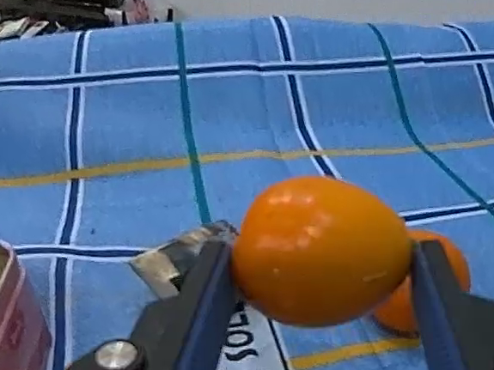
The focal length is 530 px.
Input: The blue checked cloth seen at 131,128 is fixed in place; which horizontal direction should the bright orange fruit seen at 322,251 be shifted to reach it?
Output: left
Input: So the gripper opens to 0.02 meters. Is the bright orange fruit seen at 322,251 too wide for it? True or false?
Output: true
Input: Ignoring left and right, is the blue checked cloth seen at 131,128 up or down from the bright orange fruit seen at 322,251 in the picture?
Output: up
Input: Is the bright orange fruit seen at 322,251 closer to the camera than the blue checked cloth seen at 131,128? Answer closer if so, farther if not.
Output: closer
